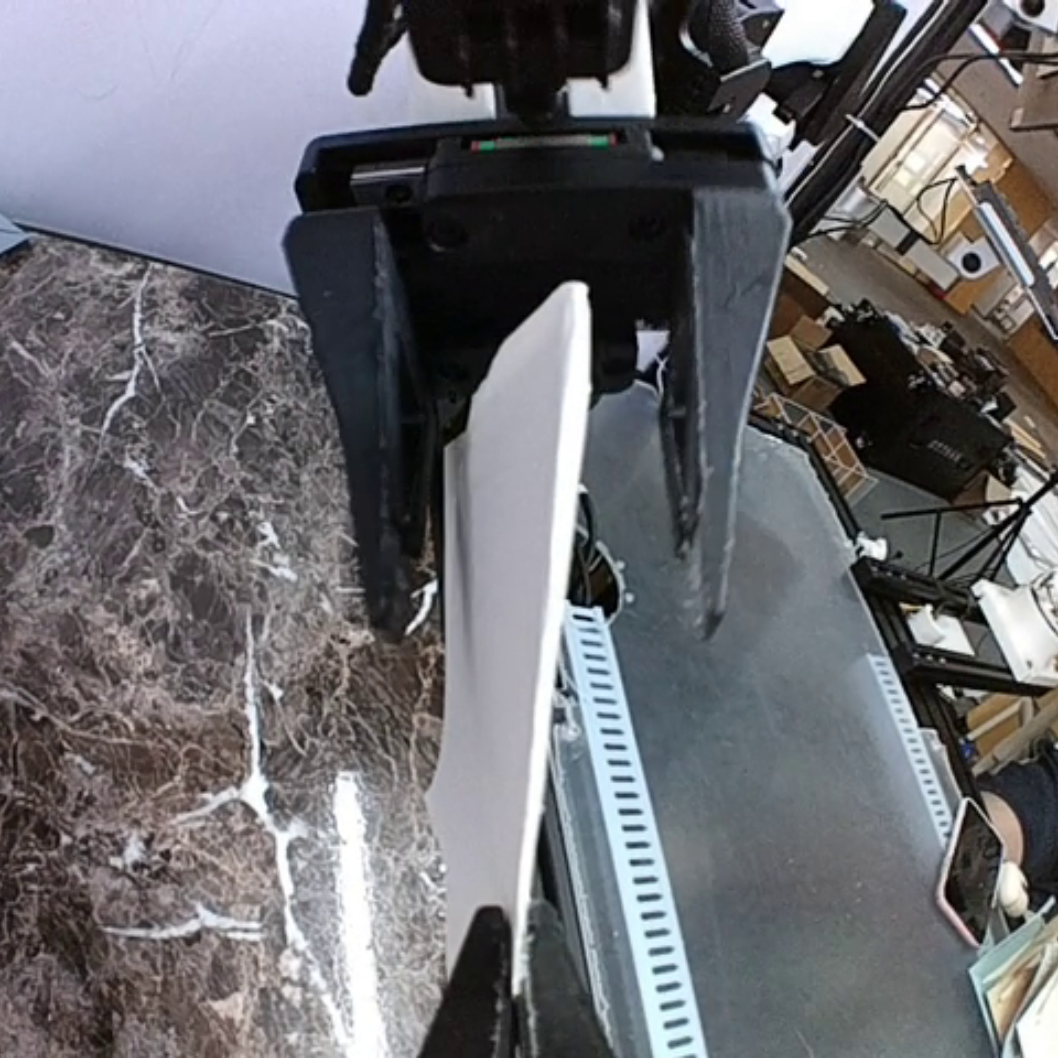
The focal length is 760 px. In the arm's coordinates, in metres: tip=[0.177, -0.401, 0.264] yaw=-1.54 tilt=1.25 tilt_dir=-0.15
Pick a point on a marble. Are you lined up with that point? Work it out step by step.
Marble: pixel (126, 754)
Where the gripper would land, going straight down: (226, 1046)
Offset right in the image ~ -0.067 m
Offset up in the image ~ 0.121 m
Image right, in the arm's axes = (cos(yaw), sin(yaw)) = (cos(-1.54), sin(-1.54)) = (0.031, -1.000)
Image up, in the arm's axes = (-sin(yaw), cos(yaw)) = (1.000, 0.031)
Move = offset right * image right + offset up * image up = -0.067 * (0.031, -1.000) + 0.121 * (1.000, 0.031) = (0.119, 0.071) m
Target = tip + move = (0.177, -0.401) + (0.119, 0.071) = (0.296, -0.330) m
Distance to move = sqrt(0.119**2 + 0.071**2) = 0.139 m
Lined up (within 0.02 m)? 0.139 >= 0.02, so no
